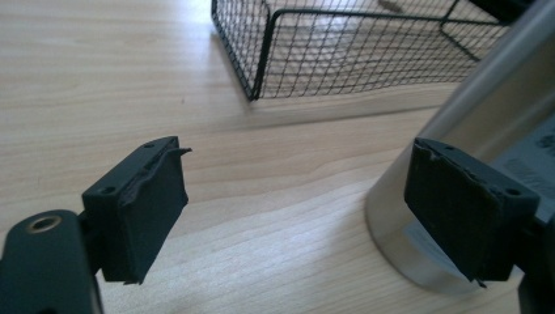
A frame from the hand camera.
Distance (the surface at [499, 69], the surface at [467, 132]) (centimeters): 2.7
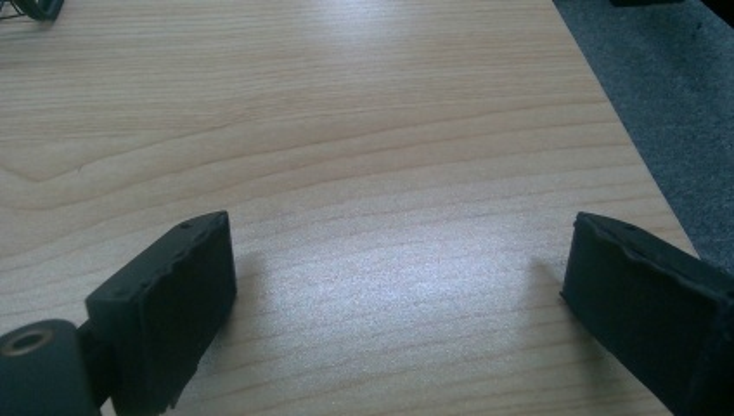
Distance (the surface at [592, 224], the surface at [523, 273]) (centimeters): 3.8
